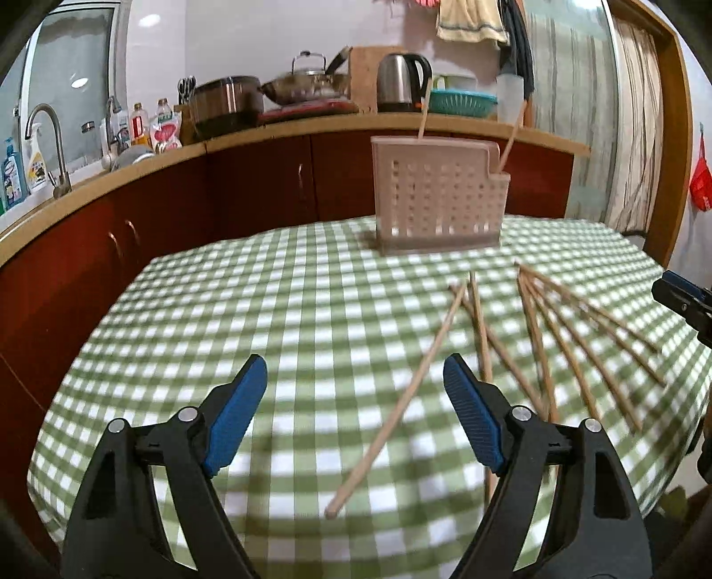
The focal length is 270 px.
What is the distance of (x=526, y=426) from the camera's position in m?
0.064

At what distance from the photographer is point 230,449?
7.1 centimetres

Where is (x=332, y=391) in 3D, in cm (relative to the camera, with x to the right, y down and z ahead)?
(-1.7, 7.5, 18.8)

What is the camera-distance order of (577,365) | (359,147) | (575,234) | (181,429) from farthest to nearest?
(359,147) > (575,234) > (577,365) > (181,429)

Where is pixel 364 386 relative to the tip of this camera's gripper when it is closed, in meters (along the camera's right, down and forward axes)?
(0.006, 0.037, 0.060)

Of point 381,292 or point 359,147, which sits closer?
point 381,292

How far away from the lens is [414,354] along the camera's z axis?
21.3 centimetres

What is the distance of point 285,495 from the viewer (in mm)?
122

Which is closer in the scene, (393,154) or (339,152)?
(393,154)

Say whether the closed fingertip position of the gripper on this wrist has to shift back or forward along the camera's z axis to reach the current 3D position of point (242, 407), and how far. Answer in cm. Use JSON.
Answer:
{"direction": "back", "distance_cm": 4.4}

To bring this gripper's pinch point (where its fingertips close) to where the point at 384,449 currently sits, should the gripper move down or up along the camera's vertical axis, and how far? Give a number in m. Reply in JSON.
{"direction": "down", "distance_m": 0.065}

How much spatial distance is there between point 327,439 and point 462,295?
0.190m

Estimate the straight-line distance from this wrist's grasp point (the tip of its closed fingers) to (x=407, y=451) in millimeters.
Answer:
74

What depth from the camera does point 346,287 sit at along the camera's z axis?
297 mm

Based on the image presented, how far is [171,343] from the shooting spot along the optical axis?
0.231 metres

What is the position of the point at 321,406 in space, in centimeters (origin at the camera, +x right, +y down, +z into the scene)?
(-2.4, 8.2, 17.7)

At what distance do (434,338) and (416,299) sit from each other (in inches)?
2.26

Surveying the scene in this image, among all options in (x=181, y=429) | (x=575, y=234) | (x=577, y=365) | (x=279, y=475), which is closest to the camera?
(x=181, y=429)

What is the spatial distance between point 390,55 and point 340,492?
1.017 metres

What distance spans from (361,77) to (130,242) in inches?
41.83

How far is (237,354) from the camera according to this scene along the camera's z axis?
0.220m

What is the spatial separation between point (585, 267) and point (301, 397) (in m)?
0.420

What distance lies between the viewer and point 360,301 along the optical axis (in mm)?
277

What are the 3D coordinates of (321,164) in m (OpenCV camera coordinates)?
(-0.094, -0.330, 0.678)

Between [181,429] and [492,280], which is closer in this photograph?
[181,429]

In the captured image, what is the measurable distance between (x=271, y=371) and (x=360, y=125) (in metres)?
0.612

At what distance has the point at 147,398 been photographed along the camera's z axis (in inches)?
6.73
